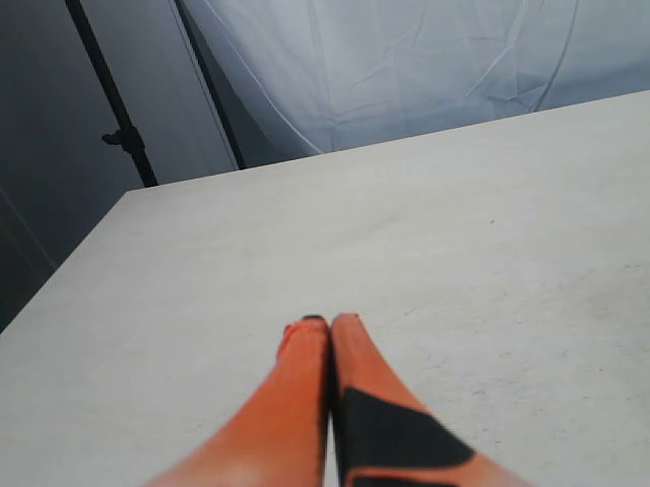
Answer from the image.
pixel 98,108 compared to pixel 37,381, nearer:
pixel 37,381
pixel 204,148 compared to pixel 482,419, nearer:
pixel 482,419
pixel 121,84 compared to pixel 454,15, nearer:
pixel 454,15
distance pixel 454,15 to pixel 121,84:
27.2 in
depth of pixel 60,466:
13.9 in
